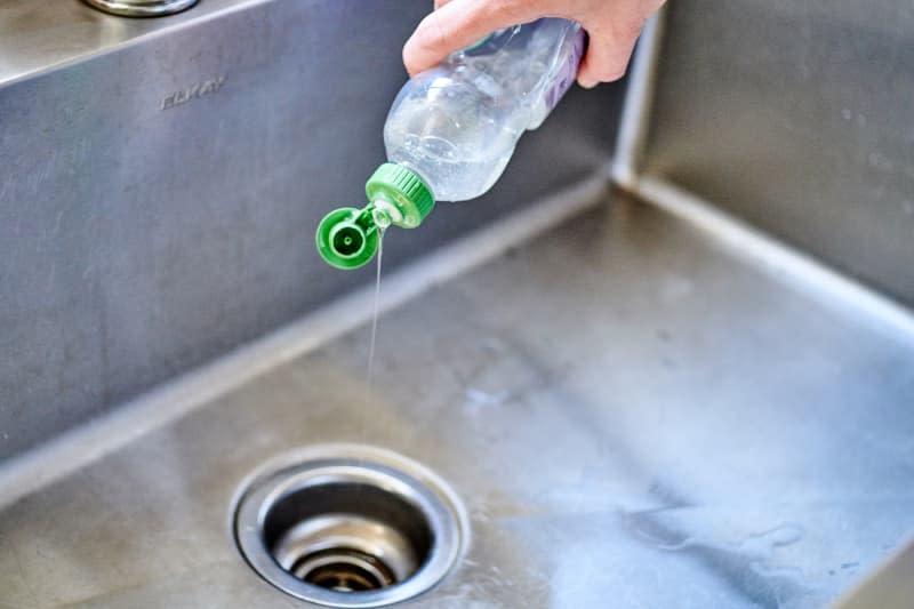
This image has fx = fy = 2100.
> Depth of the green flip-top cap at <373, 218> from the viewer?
Approximately 97.2 cm.
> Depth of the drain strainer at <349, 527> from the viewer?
Approximately 108.9 cm.
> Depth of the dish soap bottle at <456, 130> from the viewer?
Approximately 103.7 cm.
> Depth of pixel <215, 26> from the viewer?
Approximately 101.4 cm.
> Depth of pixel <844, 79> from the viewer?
Approximately 117.2 cm.
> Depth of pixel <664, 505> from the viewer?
Approximately 107.5 cm.
